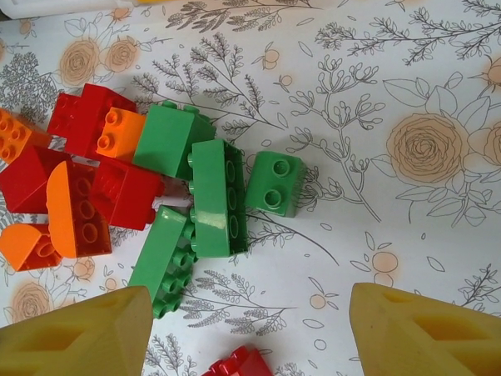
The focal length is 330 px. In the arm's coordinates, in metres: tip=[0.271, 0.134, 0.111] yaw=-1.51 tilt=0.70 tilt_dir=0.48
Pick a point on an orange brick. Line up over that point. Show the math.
Orange brick: pixel (7, 133)
Where the gripper would land: (304, 268)
Gap right in the image ≈ -0.219 m
Gap up in the image ≈ 0.098 m
Image right, in the arm's axes = (cos(yaw), sin(yaw)) = (cos(-1.51), sin(-1.51)) = (0.061, -0.998)
Image up, in the arm's axes = (-sin(yaw), cos(yaw)) = (0.998, 0.061)
Move = gap right * image right + gap up * image up = -0.219 * (0.061, -0.998) + 0.098 * (0.998, 0.061) = (0.084, 0.225) m
Goal = tip + move = (0.271, 0.134) + (0.084, 0.225) = (0.355, 0.359) m
Distance to move = sqrt(0.084^2 + 0.225^2) = 0.240 m
Lined up before the move (within 0.02 m)? 0.240 >= 0.02, so no
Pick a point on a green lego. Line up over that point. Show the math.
Green lego: pixel (217, 213)
Where the gripper would land: (304, 268)
Gap right in the image ≈ -0.039 m
Gap up in the image ≈ 0.030 m
Image right, in the arm's axes = (cos(yaw), sin(yaw)) = (cos(-1.51), sin(-1.51)) = (0.061, -0.998)
Image up, in the arm's axes = (-sin(yaw), cos(yaw)) = (0.998, 0.061)
Move = gap right * image right + gap up * image up = -0.039 * (0.061, -0.998) + 0.030 * (0.998, 0.061) = (0.028, 0.041) m
Goal = tip + move = (0.271, 0.134) + (0.028, 0.041) = (0.299, 0.175) m
Distance to move = sqrt(0.028^2 + 0.041^2) = 0.050 m
Lined up before the move (within 0.02 m)? 0.050 >= 0.02, so no
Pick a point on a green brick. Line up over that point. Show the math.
Green brick: pixel (279, 173)
Where the gripper would land: (304, 268)
Gap right in the image ≈ -0.006 m
Gap up in the image ≈ 0.049 m
Image right, in the arm's axes = (cos(yaw), sin(yaw)) = (cos(-1.51), sin(-1.51)) = (0.061, -0.998)
Image up, in the arm's axes = (-sin(yaw), cos(yaw)) = (0.998, 0.061)
Move = gap right * image right + gap up * image up = -0.006 * (0.061, -0.998) + 0.049 * (0.998, 0.061) = (0.049, 0.009) m
Goal = tip + move = (0.271, 0.134) + (0.049, 0.009) = (0.320, 0.143) m
Distance to move = sqrt(0.049^2 + 0.009^2) = 0.050 m
Lined up before the move (within 0.02 m)? 0.050 >= 0.02, so no
